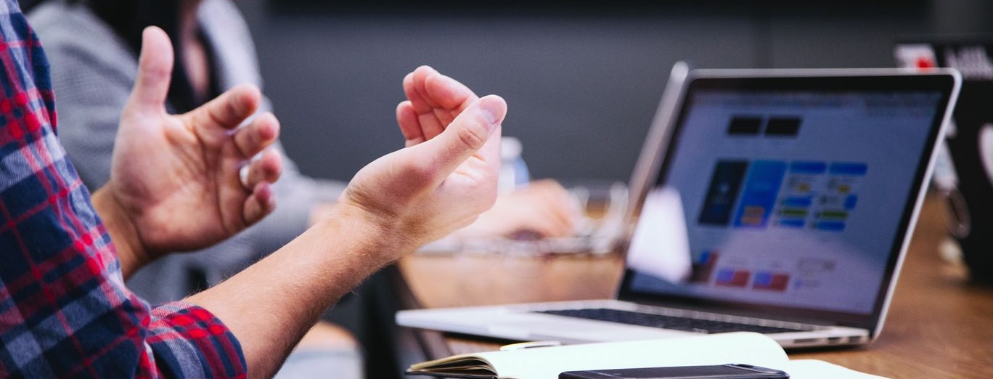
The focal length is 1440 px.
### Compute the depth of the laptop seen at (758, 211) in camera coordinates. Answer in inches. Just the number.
43.0

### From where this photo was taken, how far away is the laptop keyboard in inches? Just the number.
41.0

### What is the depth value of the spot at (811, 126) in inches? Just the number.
43.0

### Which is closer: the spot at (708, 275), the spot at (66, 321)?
spot at (66, 321)

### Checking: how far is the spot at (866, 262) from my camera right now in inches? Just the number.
39.9

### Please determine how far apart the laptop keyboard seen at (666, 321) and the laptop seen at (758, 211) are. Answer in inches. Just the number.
4.8

